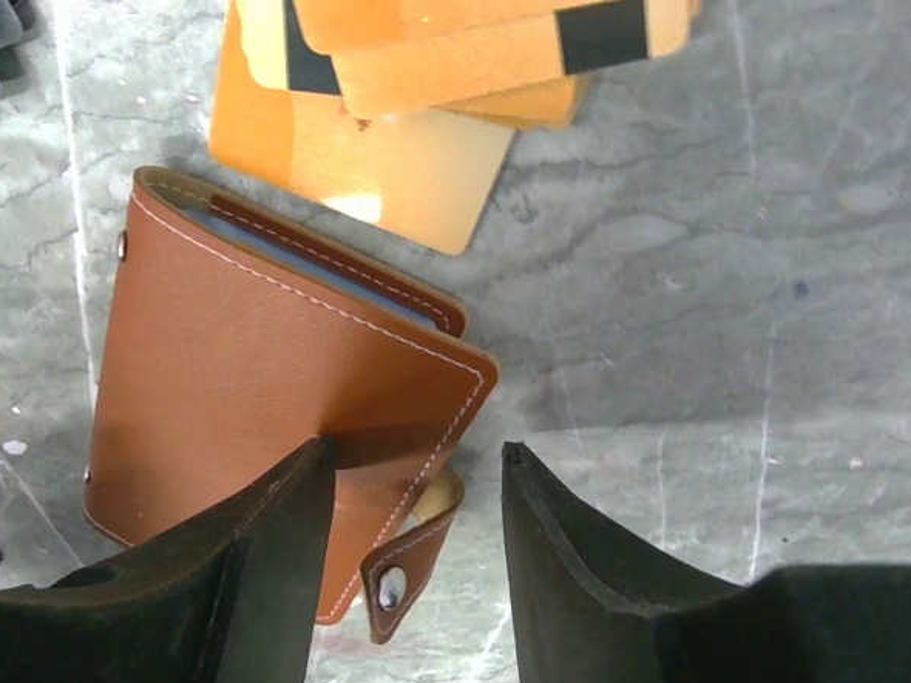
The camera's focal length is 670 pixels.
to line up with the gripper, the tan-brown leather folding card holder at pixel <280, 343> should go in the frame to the right.
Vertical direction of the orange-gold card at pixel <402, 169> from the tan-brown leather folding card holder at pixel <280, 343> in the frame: up
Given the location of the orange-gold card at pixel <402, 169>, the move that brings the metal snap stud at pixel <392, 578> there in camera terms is 4 millimeters to the right, 85 millimeters up and 26 millimeters back.
